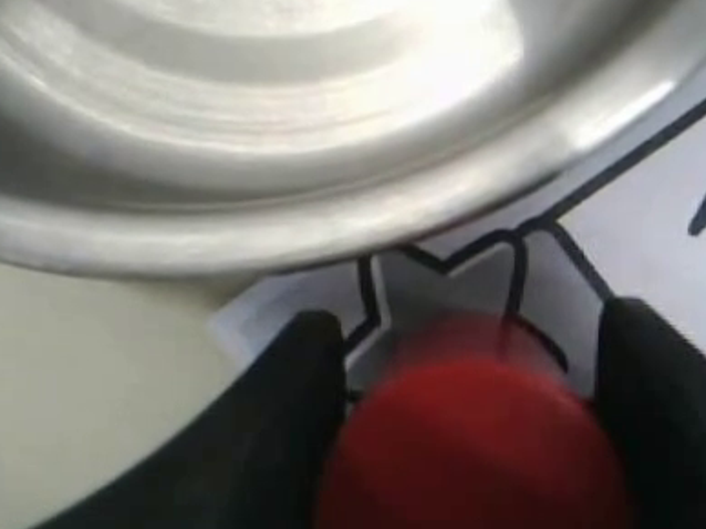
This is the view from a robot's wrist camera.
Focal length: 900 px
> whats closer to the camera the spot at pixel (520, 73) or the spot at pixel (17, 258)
The spot at pixel (17, 258).
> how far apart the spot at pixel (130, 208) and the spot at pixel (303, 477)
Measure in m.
0.041 m.
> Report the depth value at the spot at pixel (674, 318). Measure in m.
0.146 m.
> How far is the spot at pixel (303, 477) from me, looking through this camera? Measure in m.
0.097 m.
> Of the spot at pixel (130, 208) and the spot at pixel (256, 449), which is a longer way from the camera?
The spot at pixel (130, 208).
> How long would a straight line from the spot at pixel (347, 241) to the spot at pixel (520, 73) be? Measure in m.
0.054 m.
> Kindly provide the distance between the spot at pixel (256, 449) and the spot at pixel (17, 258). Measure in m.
0.047 m.
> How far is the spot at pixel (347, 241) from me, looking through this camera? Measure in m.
0.108 m.
